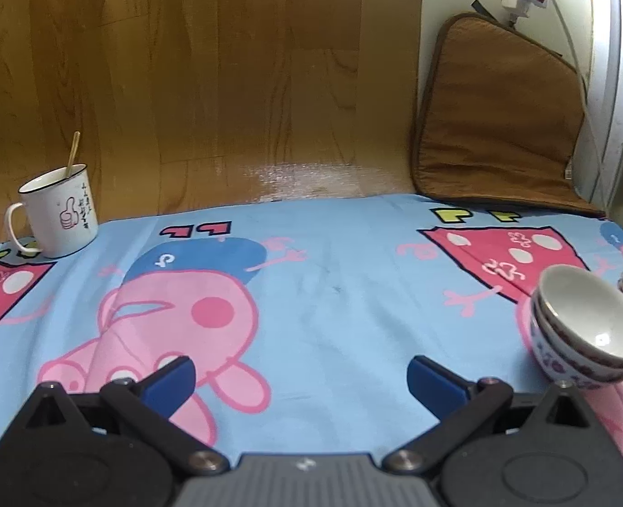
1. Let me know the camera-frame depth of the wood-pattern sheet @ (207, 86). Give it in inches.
About 14.7 in
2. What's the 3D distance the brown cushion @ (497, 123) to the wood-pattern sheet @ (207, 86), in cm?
About 42.0 cm
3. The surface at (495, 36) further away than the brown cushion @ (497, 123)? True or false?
False
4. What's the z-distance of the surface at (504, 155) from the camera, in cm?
About 47.1 cm
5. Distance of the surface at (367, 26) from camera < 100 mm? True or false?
False
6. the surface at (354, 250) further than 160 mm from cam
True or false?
True
